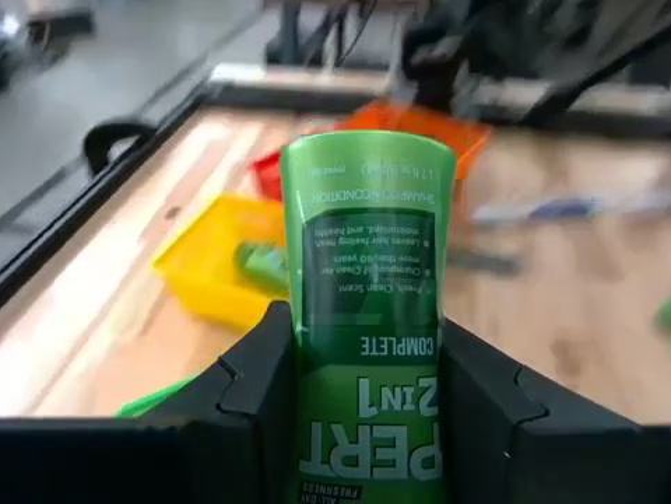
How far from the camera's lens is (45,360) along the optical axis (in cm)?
34.9

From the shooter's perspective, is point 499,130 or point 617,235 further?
point 499,130

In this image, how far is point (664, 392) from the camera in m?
0.338

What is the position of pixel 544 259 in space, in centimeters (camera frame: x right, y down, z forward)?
(20.5, 0.8, 45.4)

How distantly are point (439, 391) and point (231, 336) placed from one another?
311mm

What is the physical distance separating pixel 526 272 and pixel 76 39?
488.8 cm

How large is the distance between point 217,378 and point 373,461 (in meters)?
0.031

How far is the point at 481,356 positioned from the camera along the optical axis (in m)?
0.078

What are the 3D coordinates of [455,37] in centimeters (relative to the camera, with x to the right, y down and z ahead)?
(11.7, -21.1, 45.1)

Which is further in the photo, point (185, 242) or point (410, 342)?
point (185, 242)

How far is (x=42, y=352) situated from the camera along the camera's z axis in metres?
0.355

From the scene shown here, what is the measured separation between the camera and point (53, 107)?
298.5 centimetres

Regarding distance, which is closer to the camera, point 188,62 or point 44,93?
point 44,93

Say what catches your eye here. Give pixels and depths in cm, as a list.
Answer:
- green bottle (366, 300): 8.2 cm

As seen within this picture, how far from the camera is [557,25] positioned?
1.492 feet

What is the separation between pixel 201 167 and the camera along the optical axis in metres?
0.589

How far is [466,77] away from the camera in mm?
475

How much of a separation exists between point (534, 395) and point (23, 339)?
0.421 meters
